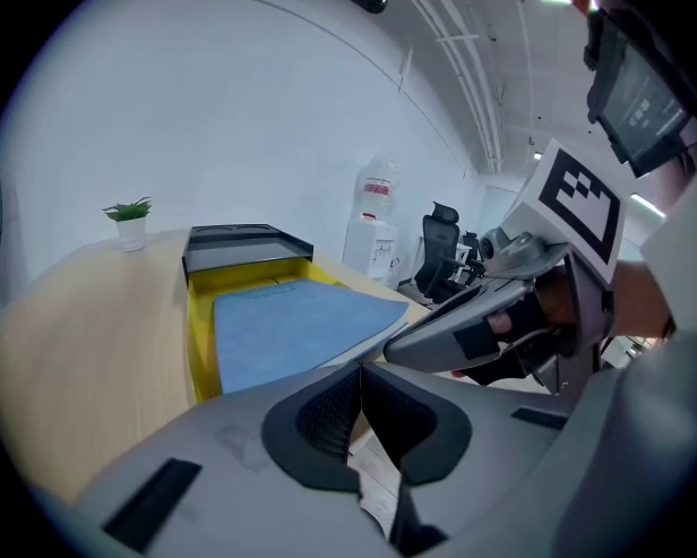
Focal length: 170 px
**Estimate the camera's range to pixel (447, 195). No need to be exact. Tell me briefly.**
Pixel (447, 195) has a depth from the camera of 2.35 m.

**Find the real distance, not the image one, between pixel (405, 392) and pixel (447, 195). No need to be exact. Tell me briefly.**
The distance of pixel (405, 392) from pixel (447, 195) is about 3.10 m.

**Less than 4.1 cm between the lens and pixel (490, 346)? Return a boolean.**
False

